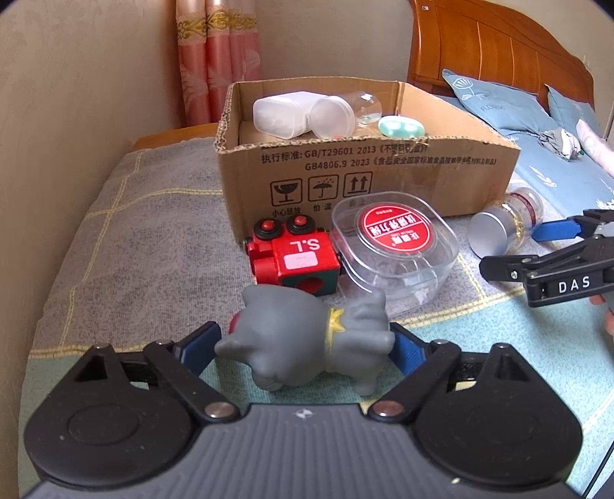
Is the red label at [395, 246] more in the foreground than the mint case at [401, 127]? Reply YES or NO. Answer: YES.
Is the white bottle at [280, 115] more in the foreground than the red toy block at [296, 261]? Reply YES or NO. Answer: NO.
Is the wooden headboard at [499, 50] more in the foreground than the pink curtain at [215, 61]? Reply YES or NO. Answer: NO.
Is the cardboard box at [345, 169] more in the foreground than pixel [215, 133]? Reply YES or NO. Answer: YES.
